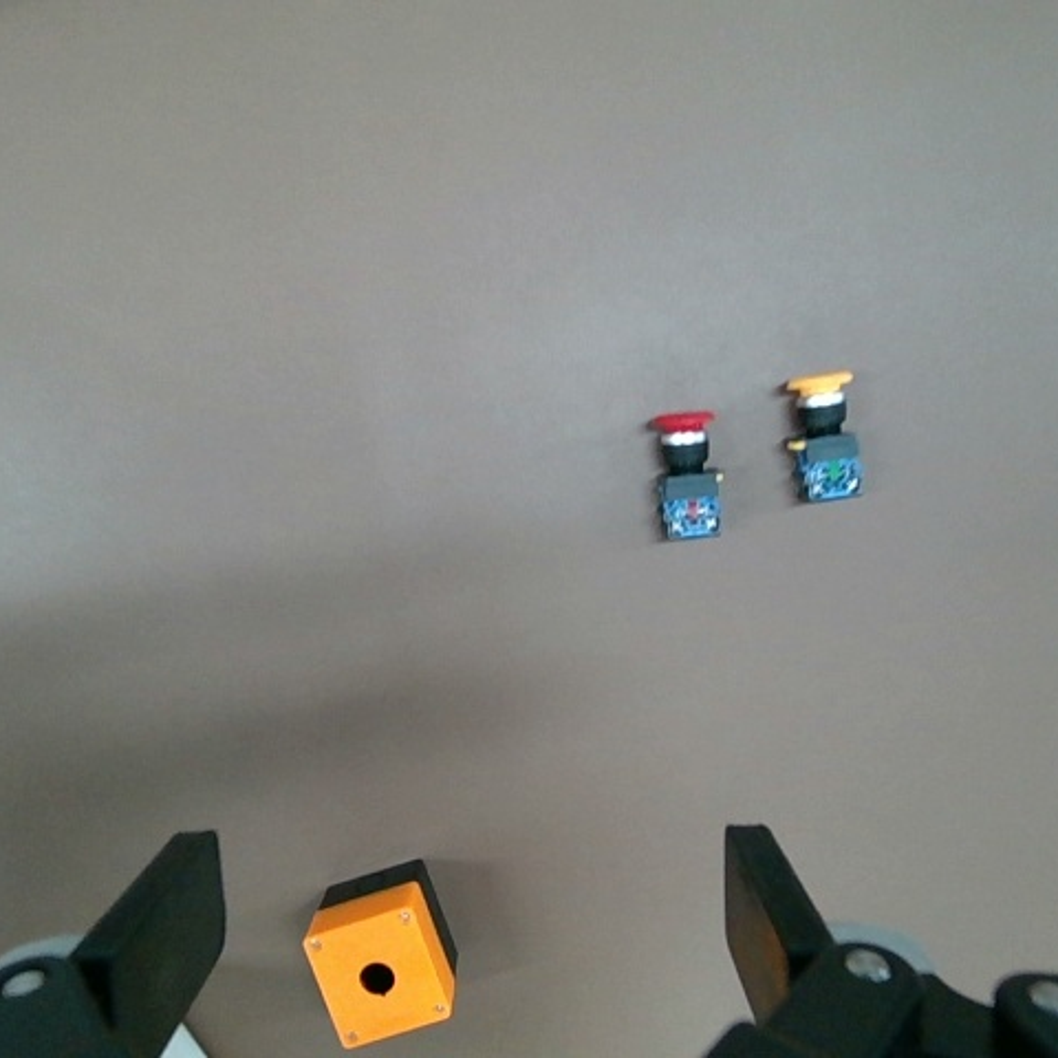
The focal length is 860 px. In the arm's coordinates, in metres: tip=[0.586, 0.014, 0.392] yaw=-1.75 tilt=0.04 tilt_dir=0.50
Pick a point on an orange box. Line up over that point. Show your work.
Orange box: pixel (382, 981)
Going straight down, the gripper lands at: (521, 570)
Offset right in the picture ~ -0.090 m
Offset up in the picture ~ -0.250 m
Picture right, in the arm's axes = (cos(yaw), sin(yaw)) = (cos(-1.75), sin(-1.75)) = (-0.178, -0.984)
Picture up, in the arm's axes = (-sin(yaw), cos(yaw)) = (0.984, -0.178)
Move = offset right * picture right + offset up * picture up = -0.090 * (-0.178, -0.984) + (-0.250) * (0.984, -0.178) = (-0.230, 0.133) m
New position = tip + move = (0.586, 0.014) + (-0.230, 0.133) = (0.356, 0.147) m
Distance to move = sqrt((-0.230)**2 + 0.133**2) = 0.266 m
Lined up before the move (within 0.02 m)? 0.266 >= 0.02, so no
